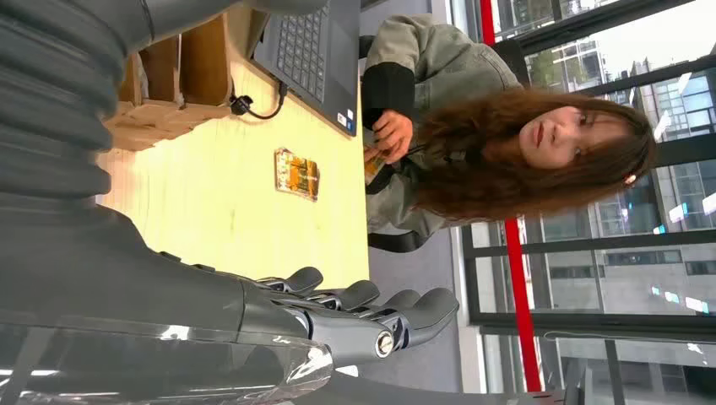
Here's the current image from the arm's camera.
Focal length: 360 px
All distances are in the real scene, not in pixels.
What distance is there between the spot at x=196, y=37 and the spot at x=221, y=56?
The Euclidean distance from the spot at x=196, y=37 to the spot at x=221, y=56 measures 34 mm.
Report the depth value at the spot at x=402, y=229.
From the lens, the spot at x=402, y=229 is about 1122 mm away.
Quick one: depth of the spot at x=161, y=109?
The z-distance from the camera to the spot at x=161, y=109 is 237 mm.
